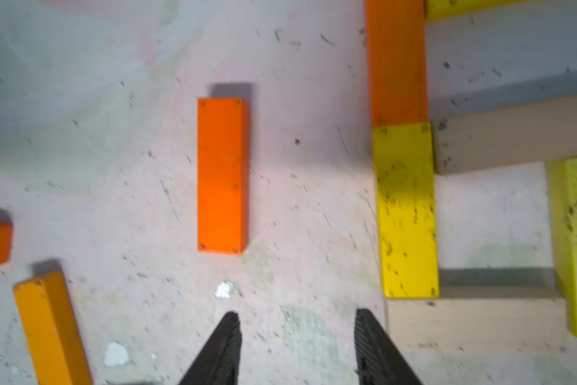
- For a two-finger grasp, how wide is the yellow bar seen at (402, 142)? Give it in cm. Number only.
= 3.0
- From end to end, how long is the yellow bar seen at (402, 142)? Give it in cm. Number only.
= 8.9
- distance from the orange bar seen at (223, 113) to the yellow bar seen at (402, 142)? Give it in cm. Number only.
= 10.3
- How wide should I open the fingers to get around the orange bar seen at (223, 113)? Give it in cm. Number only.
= 3.1
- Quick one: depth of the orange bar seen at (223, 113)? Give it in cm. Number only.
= 16.4
